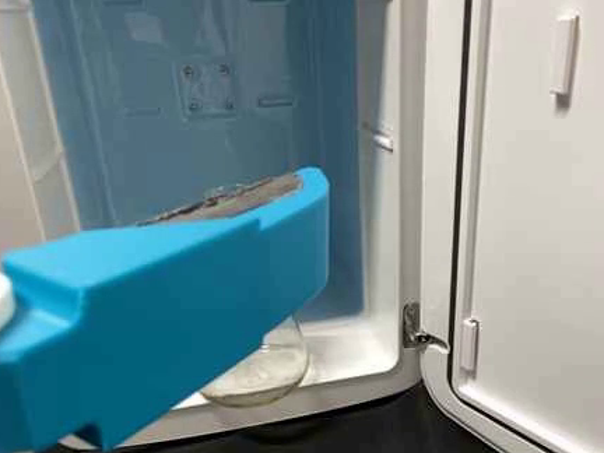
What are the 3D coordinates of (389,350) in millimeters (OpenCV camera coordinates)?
(64, 90, 435)

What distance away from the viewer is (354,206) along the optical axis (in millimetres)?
474

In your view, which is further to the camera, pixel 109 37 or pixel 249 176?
pixel 249 176

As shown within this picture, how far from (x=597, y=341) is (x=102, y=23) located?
1.393 ft

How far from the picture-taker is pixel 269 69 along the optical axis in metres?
0.541

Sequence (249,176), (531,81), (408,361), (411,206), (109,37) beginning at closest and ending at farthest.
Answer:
(531,81) → (411,206) → (408,361) → (109,37) → (249,176)

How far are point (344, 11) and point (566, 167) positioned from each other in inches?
8.42

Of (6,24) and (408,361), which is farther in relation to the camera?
(408,361)

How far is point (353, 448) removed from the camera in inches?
15.43

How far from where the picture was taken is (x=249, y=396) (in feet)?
1.332

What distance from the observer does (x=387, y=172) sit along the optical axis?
39.5 cm

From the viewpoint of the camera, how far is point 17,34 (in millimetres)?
358

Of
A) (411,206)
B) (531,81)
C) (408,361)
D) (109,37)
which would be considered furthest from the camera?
(109,37)

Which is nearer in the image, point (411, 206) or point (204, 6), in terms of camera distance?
point (411, 206)

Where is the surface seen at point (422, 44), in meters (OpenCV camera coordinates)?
(0.069, -0.103, 0.351)

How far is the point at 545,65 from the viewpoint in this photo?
29.3cm

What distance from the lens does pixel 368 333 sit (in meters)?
0.470

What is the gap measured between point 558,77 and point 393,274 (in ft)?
0.561

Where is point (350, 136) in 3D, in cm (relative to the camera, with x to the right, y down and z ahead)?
(3.7, -6.8, 46.4)

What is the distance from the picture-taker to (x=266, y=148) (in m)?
0.562

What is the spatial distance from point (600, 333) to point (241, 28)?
0.375 m

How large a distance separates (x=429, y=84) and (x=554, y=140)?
8.3cm

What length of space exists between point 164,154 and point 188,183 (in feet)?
0.106
